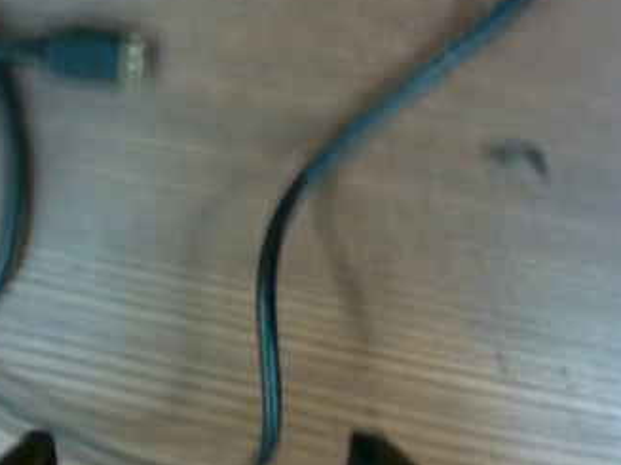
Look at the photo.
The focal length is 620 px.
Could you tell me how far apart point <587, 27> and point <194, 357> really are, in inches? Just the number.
6

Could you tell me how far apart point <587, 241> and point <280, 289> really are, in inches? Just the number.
4

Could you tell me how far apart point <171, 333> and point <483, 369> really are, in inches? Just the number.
4

